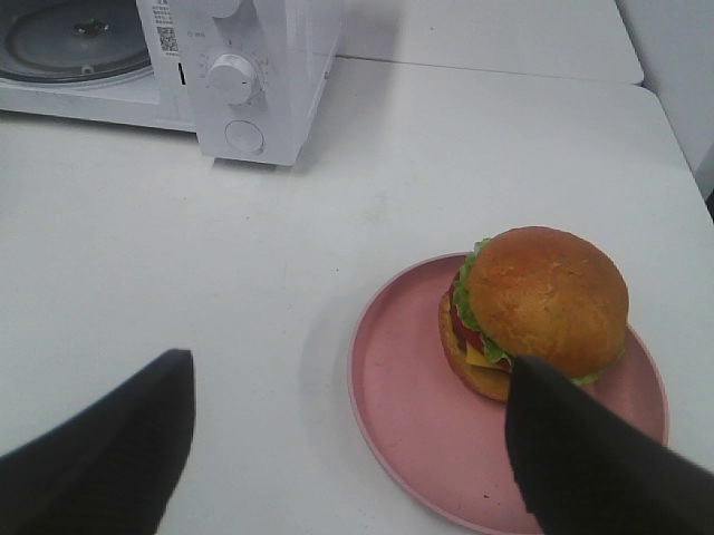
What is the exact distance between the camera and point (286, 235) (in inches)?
19.25

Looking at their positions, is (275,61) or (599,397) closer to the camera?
(599,397)

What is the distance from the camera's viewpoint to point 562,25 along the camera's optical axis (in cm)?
77.5

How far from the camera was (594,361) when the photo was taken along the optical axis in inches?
12.33

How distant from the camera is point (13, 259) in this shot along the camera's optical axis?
0.462 m

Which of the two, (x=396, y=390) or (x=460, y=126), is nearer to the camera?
(x=396, y=390)

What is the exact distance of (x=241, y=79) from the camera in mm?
454

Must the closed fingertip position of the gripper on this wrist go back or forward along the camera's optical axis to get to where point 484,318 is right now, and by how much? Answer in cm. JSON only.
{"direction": "forward", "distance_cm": 20.7}

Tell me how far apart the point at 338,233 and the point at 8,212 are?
0.293 m

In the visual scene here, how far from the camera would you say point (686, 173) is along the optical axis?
56.5cm

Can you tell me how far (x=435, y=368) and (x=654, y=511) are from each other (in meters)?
0.324

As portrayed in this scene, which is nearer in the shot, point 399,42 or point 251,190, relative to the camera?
point 251,190

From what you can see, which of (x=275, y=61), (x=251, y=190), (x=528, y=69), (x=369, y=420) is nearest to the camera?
(x=369, y=420)

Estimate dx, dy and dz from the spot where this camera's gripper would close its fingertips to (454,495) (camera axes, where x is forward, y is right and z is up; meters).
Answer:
(0.213, 0.057, -0.116)

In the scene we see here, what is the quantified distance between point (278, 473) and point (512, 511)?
0.464ft

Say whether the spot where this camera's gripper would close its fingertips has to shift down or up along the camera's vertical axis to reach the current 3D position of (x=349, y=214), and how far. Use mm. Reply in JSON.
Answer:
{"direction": "up", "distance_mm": 61}

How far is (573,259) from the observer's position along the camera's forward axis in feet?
1.053

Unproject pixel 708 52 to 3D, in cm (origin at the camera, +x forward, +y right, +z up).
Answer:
(56.3, 35.2, 19.5)

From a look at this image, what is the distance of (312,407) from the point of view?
37.8 centimetres

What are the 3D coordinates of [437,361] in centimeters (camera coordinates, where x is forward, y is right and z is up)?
(39.6, 5.7, -8.1)

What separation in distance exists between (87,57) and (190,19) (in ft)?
0.646

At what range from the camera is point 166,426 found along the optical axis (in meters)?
0.099

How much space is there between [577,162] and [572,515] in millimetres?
530

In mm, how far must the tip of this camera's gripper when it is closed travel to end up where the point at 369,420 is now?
256

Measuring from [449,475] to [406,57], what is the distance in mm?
527

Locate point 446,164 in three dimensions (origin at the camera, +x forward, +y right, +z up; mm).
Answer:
(563, 90, 84)

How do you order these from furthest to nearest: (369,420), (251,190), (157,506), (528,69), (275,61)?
1. (528,69)
2. (251,190)
3. (275,61)
4. (369,420)
5. (157,506)
